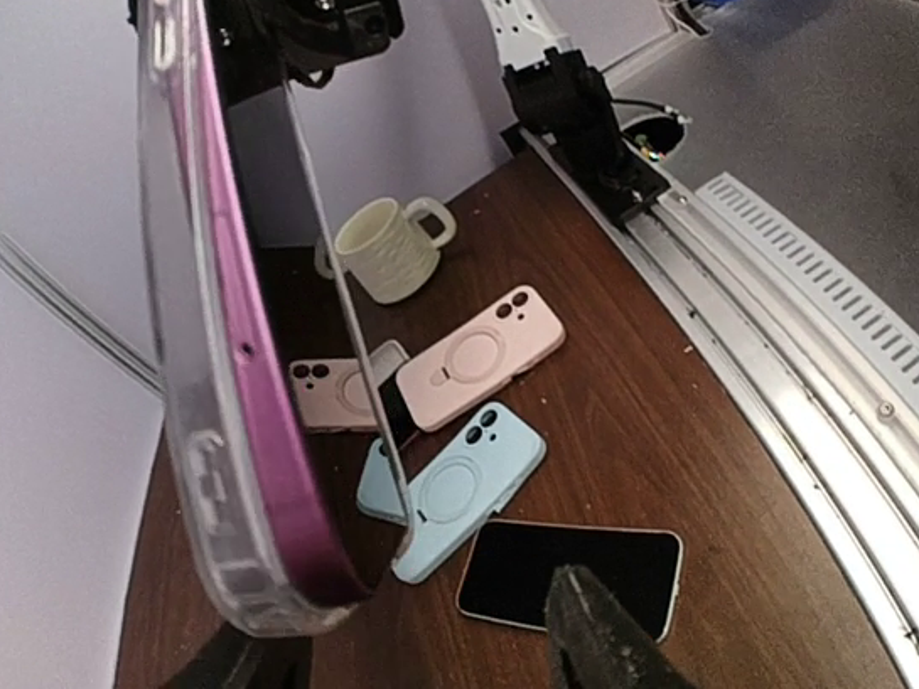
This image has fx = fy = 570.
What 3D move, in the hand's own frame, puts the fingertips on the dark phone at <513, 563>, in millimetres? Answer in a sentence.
Shift 56 millimetres right, 215 millimetres down and 183 millimetres forward.
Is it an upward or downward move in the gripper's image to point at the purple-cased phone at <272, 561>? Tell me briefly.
Up, in the camera frame.
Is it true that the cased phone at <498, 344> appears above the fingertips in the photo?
Yes.
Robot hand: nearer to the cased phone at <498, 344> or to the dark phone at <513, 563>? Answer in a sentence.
The dark phone is the nearer one.
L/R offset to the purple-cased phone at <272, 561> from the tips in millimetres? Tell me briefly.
Around 18 millimetres left.
